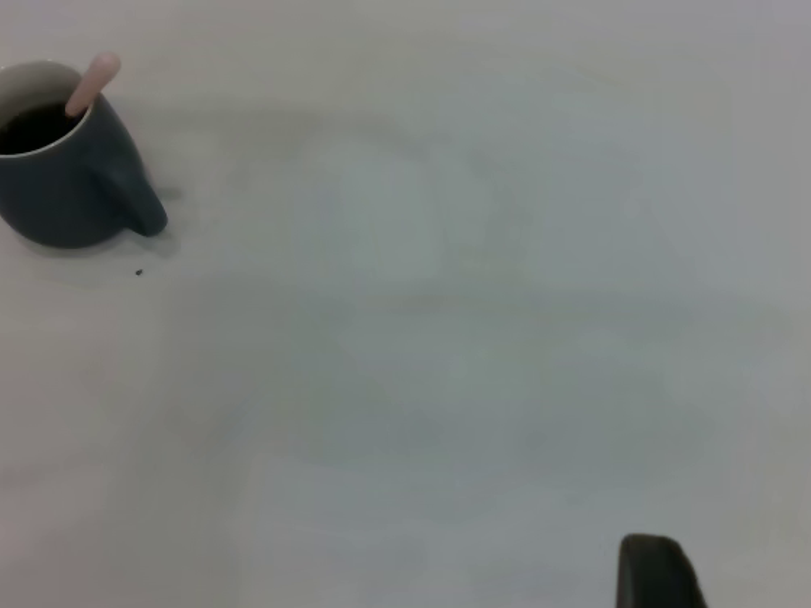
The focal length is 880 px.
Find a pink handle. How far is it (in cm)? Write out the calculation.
Location: (103, 68)
Edges: (66, 112), (115, 55)
Span in pixels = √((115 − 66)² + (112 − 55)²) = 75 px
Real span ≈ 4.5 cm
Depth = focal length × real span / span in pixels = 880 × 4.5 / 75 = 52.8 cm
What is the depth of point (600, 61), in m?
0.651
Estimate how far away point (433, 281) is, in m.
0.556
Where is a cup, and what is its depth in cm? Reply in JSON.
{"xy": [68, 194], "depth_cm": 52.8}
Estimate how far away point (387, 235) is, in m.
0.574
